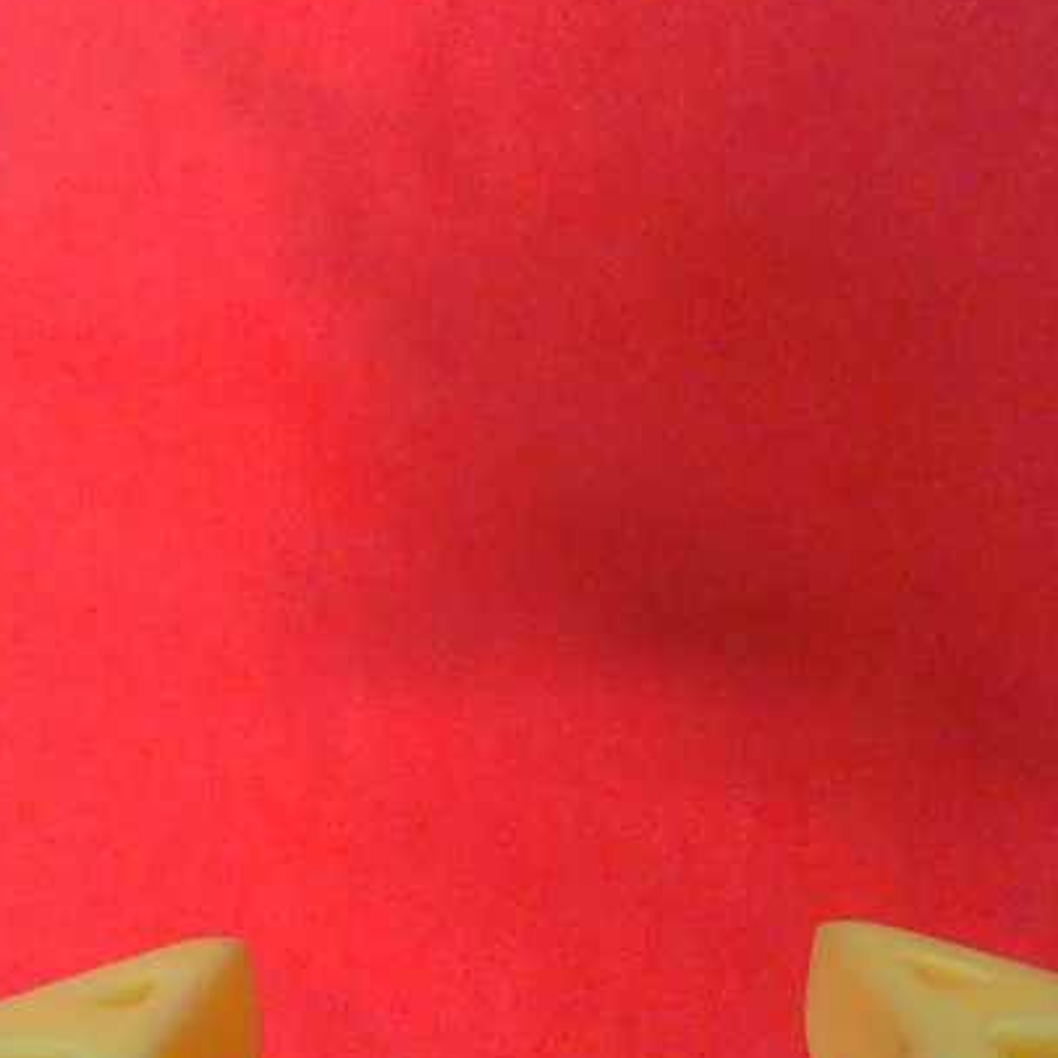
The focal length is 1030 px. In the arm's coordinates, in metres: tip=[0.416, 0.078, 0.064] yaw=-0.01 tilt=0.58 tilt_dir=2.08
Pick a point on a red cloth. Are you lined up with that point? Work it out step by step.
Red cloth: at (506, 493)
Where the gripper would land: (633, 873)
Gap right in the picture ≈ -0.017 m
Gap up in the picture ≈ 0.052 m
Picture right, in the arm's axes = (cos(yaw), sin(yaw)) = (cos(-0.01), sin(-0.01)) = (1.000, -0.010)
Picture up, in the arm's axes = (-sin(yaw), cos(yaw)) = (0.010, 1.000)
Move = gap right * picture right + gap up * picture up = -0.017 * (1.000, -0.010) + 0.052 * (0.010, 1.000) = (-0.016, 0.052) m
Target = tip + move = (0.416, 0.078) + (-0.016, 0.052) = (0.400, 0.130) m
Length of the move = sqrt((-0.016)^2 + 0.052^2) = 0.054 m
Lined up (within 0.02 m)? 0.054 >= 0.02, so no
